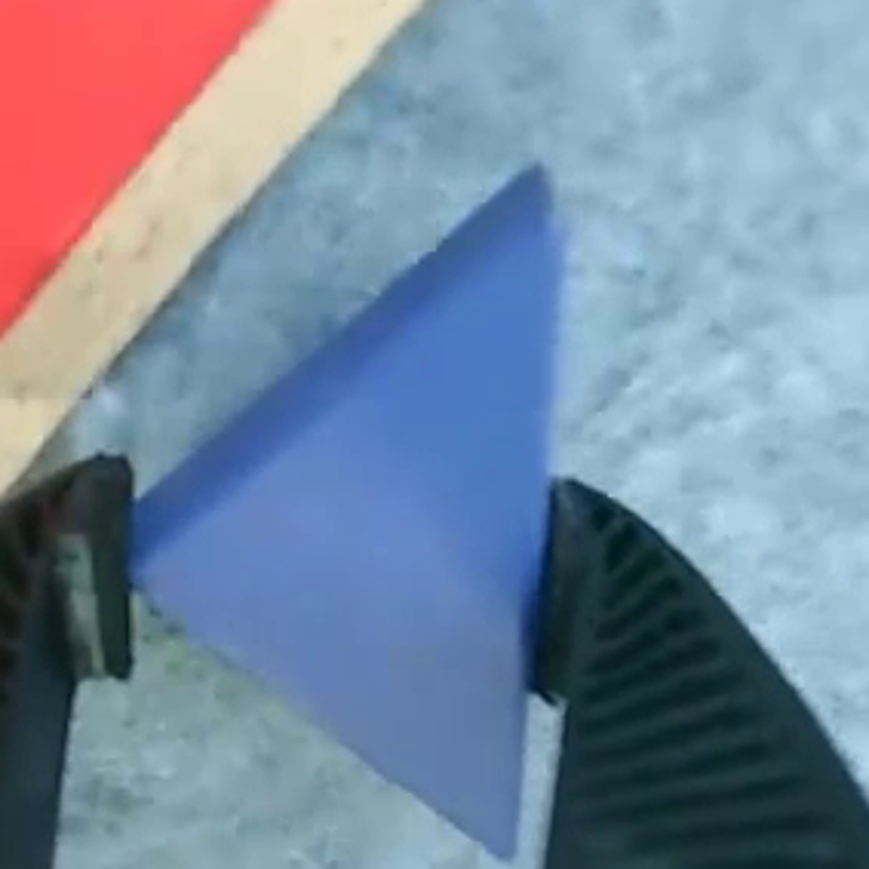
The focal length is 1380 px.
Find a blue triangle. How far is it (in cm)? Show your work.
Location: (351, 541)
Edge pixels: (170, 478), (546, 515)
Apparent size = sqrt((546 - 170)**2 + (515 - 478)**2) = 378 px
Real size ~ 3.2 cm
Distance from the camera = focal length * real size / apparent size = 1380 * 3.2 / 378 = 11.7 cm
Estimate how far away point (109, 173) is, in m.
0.12
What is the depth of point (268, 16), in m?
0.12
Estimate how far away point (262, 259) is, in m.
0.13
